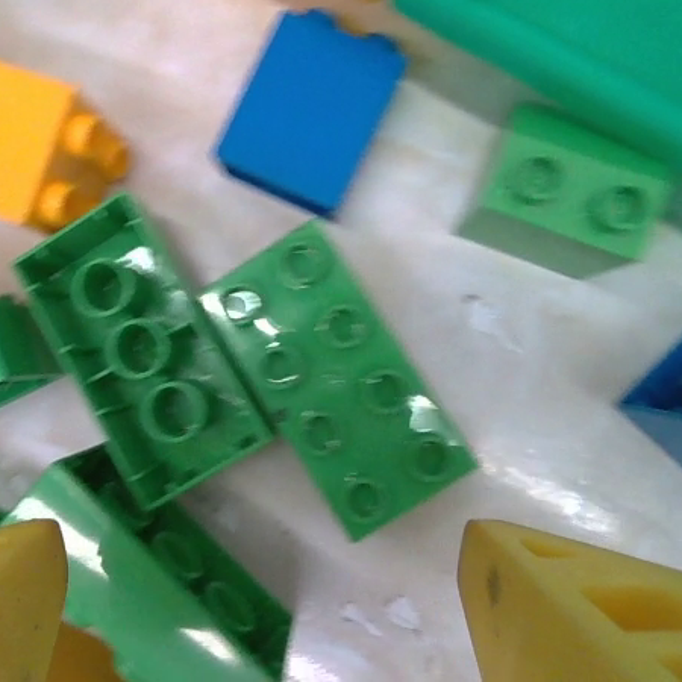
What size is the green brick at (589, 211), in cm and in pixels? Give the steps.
True size ≈ 3.3 cm
Endpoints: (491, 166), (651, 240)
Size in the image = √((651 − 491)² + (240 − 166)²) = 176 px
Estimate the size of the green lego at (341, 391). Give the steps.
True size ≈ 6.2 cm
Endpoints: (253, 259), (416, 503)
Size in the image = √((416 − 253)² + (503 − 259)²) = 293 px
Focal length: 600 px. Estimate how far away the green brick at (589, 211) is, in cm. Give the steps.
Depth = focal length × true size / size in the image = 600 × 3.3 / 176 = 11.2 cm
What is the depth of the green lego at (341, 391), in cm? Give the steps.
Depth = focal length × true size / size in the image = 600 × 6.2 / 293 = 12.7 cm
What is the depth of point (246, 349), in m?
0.129
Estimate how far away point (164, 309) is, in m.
0.137
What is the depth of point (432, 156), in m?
0.146
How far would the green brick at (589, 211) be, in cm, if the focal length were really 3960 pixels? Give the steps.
Depth = focal length × true size / size in the image = 3960 × 3.3 / 176 = 74.2 cm
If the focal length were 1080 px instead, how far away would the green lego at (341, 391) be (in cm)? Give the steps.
Depth = focal length × true size / size in the image = 1080 × 6.2 / 293 = 22.9 cm
